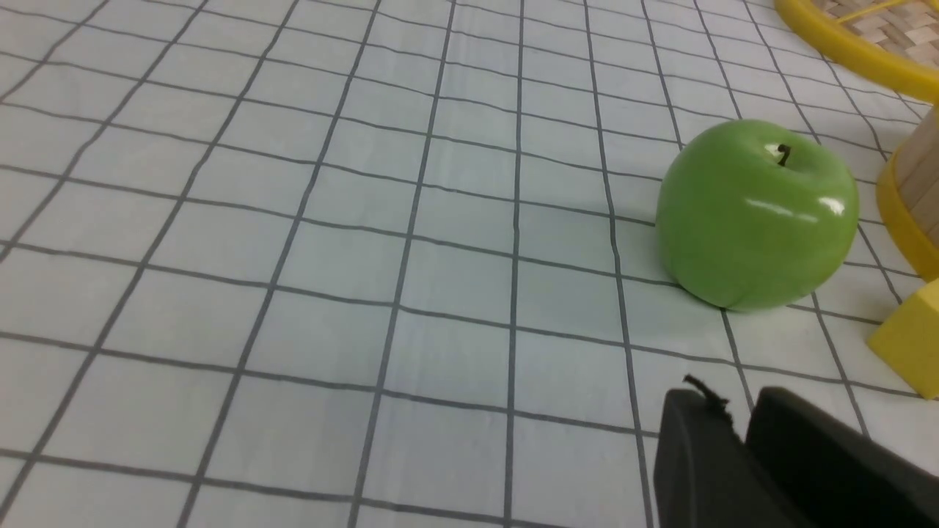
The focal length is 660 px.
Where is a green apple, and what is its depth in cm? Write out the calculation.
Location: (758, 199)
Edge pixels: (719, 306), (790, 131)
Apparent size = √((790 - 719)² + (306 - 131)²) = 189 px
Actual size ≈ 7.9 cm
Depth = focal length × actual size / apparent size = 660 × 7.9 / 189 = 27.6 cm
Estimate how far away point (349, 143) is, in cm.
33.1
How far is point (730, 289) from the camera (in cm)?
28.1
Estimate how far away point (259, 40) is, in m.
0.380
